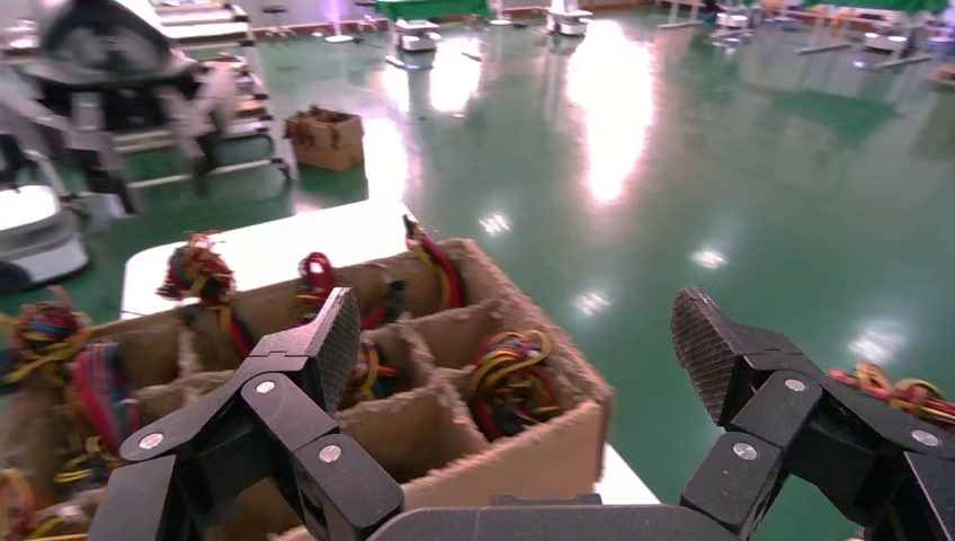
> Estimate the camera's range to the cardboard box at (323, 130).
2891mm
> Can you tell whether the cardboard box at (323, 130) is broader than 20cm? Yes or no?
Yes
